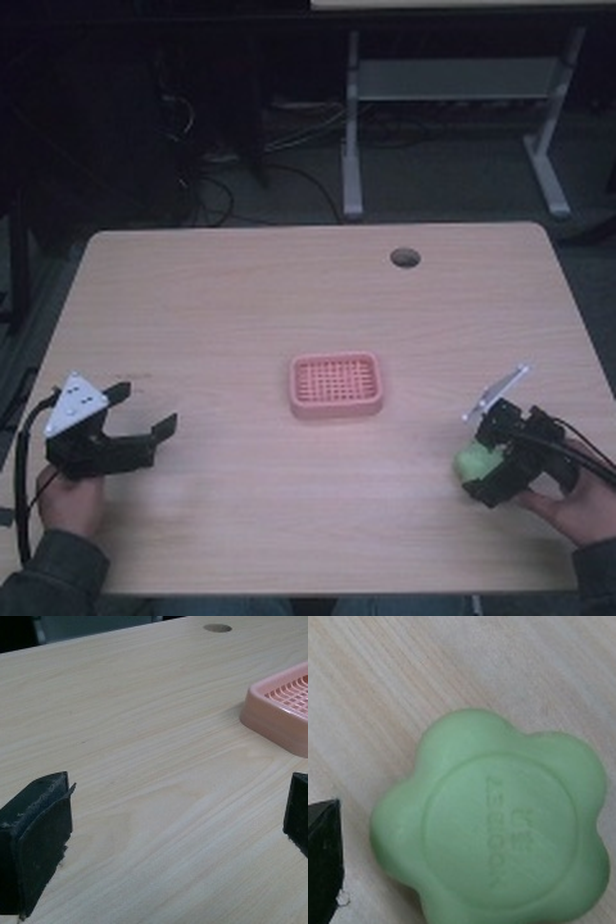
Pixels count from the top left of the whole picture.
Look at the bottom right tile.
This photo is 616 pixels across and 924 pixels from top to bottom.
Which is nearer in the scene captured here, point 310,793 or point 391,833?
point 391,833

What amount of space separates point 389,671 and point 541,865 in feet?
0.263

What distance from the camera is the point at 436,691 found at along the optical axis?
130mm

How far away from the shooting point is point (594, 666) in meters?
0.134

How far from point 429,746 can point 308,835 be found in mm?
40

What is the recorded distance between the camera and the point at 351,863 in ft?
0.408

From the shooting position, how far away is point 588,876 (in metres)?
0.097

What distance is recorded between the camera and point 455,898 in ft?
0.305

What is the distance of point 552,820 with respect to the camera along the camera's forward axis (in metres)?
0.097

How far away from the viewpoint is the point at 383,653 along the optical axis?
0.425 ft

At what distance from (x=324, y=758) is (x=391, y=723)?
25 mm

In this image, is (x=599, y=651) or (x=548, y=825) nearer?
(x=548, y=825)

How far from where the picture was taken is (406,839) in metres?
0.095

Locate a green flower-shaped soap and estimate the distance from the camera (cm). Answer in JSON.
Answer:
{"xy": [492, 848], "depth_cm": 9.4}

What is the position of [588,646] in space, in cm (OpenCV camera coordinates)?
(4.3, -4.2, 13.4)

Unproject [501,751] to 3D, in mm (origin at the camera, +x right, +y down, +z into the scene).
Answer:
(10, -5, 100)

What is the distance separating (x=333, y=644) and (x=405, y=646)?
0.079ft

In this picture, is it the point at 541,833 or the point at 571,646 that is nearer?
the point at 541,833
